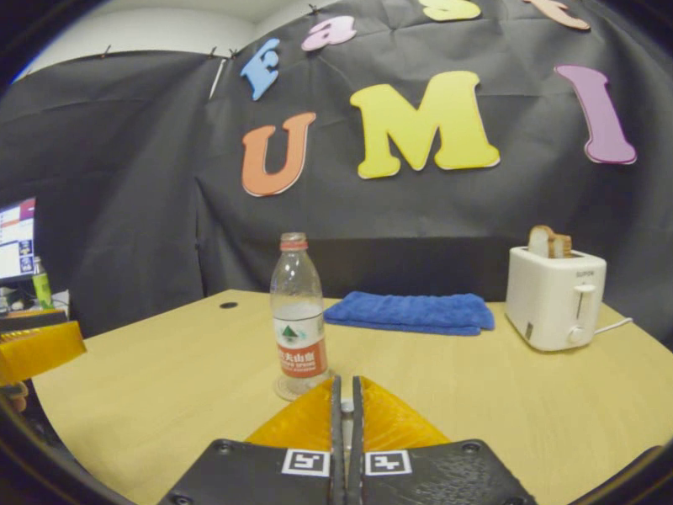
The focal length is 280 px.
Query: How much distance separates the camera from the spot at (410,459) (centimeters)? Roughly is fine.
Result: ~6 centimeters
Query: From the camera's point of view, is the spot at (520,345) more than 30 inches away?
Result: no
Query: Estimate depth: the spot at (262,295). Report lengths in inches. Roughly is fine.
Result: ~34 inches
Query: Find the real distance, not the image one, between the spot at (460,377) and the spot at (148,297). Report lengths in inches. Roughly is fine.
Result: ~41 inches
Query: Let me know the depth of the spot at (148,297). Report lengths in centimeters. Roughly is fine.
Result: ~84 centimeters
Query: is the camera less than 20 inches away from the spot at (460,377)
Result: yes
